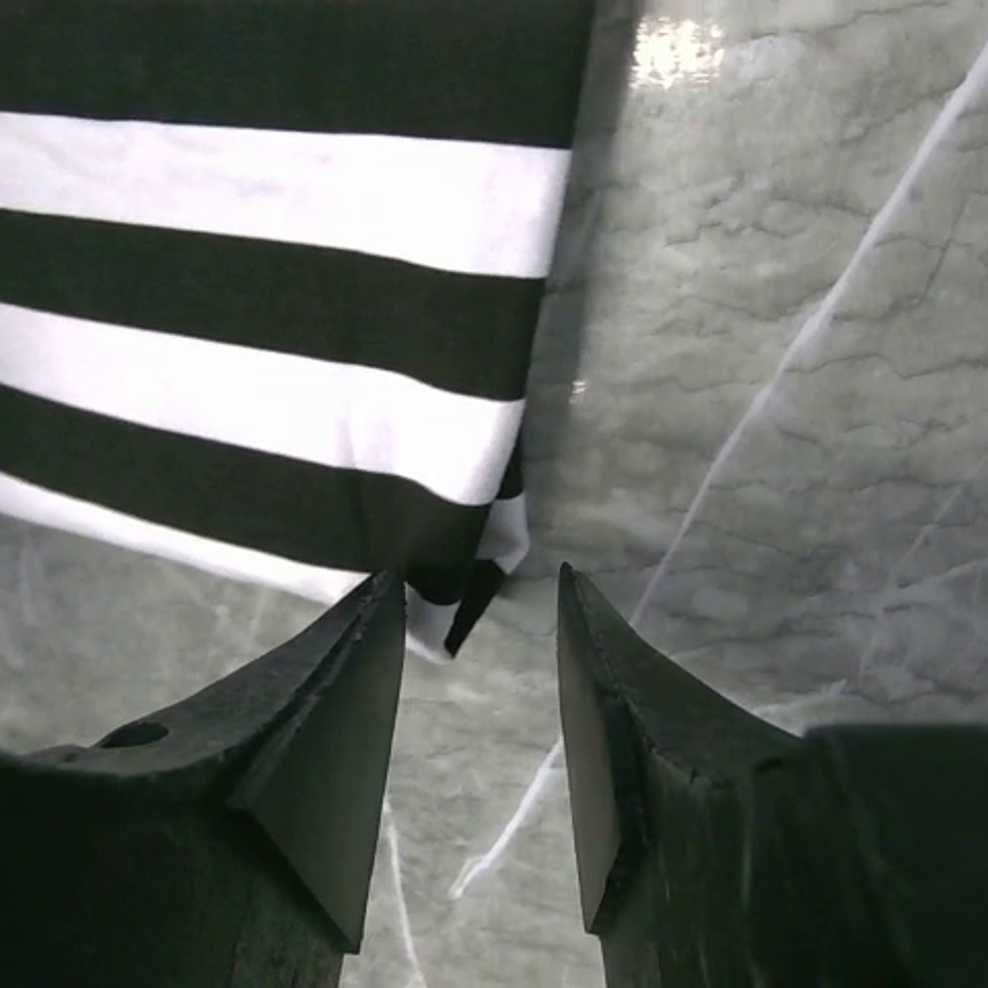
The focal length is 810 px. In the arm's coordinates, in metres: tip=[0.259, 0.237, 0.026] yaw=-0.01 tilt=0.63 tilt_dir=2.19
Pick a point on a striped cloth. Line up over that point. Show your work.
Striped cloth: pixel (190, 268)
Spot straight below the gripper: (498, 568)
Offset right in the image ≈ -0.060 m
Offset up in the image ≈ 0.054 m
Image right, in the arm's axes = (cos(yaw), sin(yaw)) = (cos(-0.01), sin(-0.01)) = (1.000, -0.010)
Image up, in the arm's axes = (-sin(yaw), cos(yaw)) = (0.010, 1.000)
Move = offset right × image right + offset up × image up = -0.060 × (1.000, -0.010) + 0.054 × (0.010, 1.000) = (-0.059, 0.055) m
Target = tip + move = (0.259, 0.237) + (-0.059, 0.055) = (0.200, 0.292) m
Length of the move = √((-0.059)² + 0.055²) = 0.081 m
Lined up before the move (within 0.02 m)? 0.081 ≥ 0.02, so no
